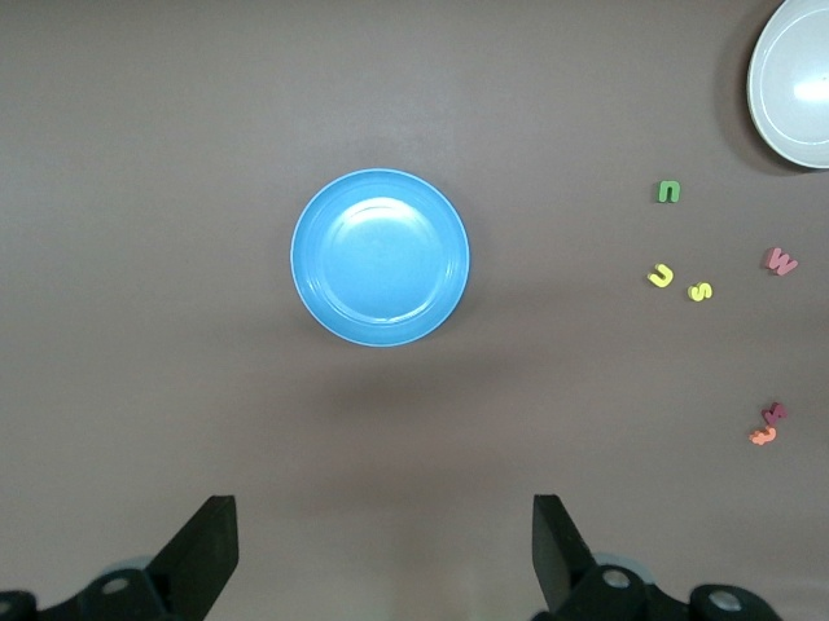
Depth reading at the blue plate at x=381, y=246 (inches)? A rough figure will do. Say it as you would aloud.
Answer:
twenty-two inches
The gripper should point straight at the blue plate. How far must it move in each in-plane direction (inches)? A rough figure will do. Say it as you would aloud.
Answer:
left: one inch; up: four inches
